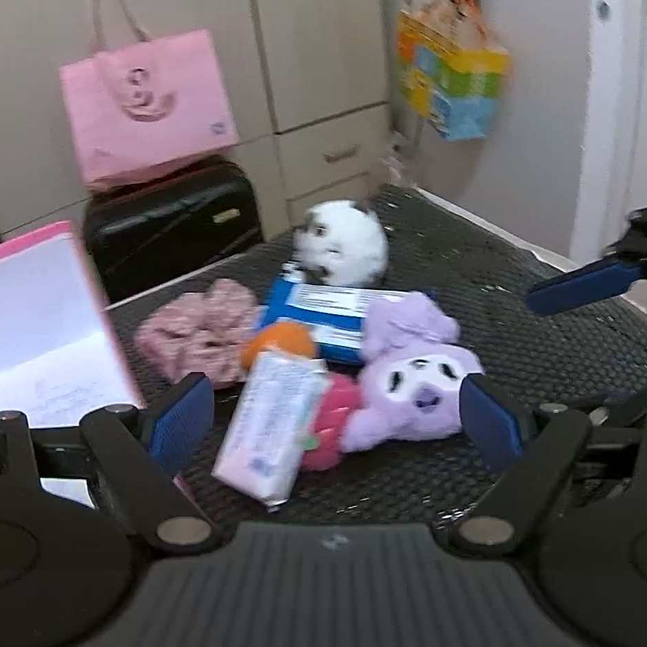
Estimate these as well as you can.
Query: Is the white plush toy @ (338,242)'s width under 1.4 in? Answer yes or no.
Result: No.
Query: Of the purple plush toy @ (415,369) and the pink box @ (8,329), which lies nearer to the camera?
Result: purple plush toy
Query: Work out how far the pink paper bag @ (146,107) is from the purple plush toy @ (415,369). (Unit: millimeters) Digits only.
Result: 832
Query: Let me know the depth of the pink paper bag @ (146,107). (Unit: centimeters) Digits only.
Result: 92.4
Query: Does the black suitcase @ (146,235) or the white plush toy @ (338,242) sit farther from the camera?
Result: black suitcase
